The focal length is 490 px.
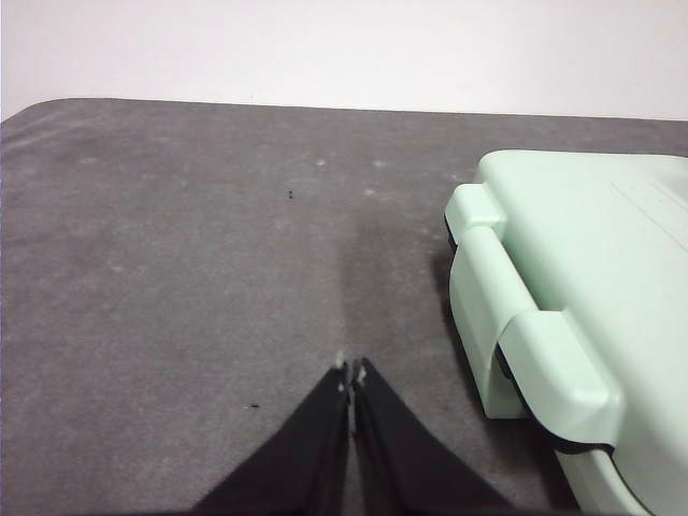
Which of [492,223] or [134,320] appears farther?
[134,320]

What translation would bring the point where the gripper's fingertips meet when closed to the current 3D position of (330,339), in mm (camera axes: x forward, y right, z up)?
(177, -14, -20)

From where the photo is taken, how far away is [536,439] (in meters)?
0.247

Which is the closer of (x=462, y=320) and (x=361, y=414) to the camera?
(x=361, y=414)

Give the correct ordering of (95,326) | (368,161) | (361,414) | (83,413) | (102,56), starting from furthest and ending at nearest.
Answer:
(102,56), (368,161), (95,326), (83,413), (361,414)

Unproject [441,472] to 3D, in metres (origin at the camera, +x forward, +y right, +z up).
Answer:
(0.073, 0.013, -0.032)

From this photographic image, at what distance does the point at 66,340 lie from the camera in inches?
11.36

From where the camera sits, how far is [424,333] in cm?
30.8

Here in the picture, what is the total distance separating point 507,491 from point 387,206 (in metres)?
0.274

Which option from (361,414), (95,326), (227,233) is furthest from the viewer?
(227,233)

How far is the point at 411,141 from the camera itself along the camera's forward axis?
59.2 centimetres

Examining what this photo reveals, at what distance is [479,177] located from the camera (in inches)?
12.48

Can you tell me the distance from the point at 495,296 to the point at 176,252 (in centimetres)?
24.5

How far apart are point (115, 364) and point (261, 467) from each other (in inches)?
9.18

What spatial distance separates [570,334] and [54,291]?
12.23 inches

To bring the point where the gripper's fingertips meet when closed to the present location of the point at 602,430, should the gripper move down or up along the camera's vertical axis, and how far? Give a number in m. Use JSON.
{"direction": "down", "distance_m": 0.030}

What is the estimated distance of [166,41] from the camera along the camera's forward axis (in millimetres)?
621

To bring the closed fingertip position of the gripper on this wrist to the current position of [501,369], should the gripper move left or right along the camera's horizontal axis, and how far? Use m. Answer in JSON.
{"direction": "right", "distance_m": 0.063}

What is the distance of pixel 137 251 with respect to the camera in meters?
0.367

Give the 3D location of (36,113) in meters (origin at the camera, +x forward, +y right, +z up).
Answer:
(0.608, -0.392, 0.180)

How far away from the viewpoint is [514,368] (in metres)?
0.198

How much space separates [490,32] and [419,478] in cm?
67.9

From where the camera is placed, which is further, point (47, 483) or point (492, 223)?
point (492, 223)

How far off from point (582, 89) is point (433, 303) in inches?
20.57

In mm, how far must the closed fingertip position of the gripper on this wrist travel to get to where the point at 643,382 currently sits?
106

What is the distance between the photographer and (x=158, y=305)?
0.317 meters

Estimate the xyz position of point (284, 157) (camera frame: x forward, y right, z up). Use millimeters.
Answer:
(528, -73, 110)
